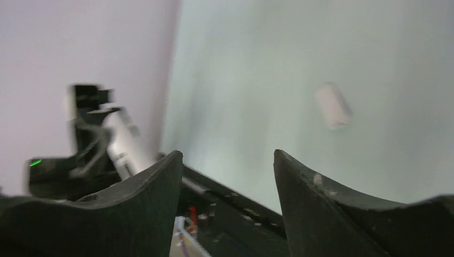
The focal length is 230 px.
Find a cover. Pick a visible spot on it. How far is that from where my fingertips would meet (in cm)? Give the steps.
Where the fingertips would meet: pixel (228, 156), depth ≈ 14.9 cm
Cover: pixel (333, 105), depth ≈ 29.1 cm
Forward = object depth − fingertip depth = 29.1 − 14.9 = 14.2 cm
Right of the fingertips ≈ 13.3 cm
Down from the fingertips ≈ -4.7 cm
Straight-line distance = √(forward² + right² + down²) = √(14.2² + 13.3² + (-4.7)²) = 20.0 cm
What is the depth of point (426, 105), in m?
0.218
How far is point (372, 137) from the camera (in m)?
0.253
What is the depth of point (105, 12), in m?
0.682
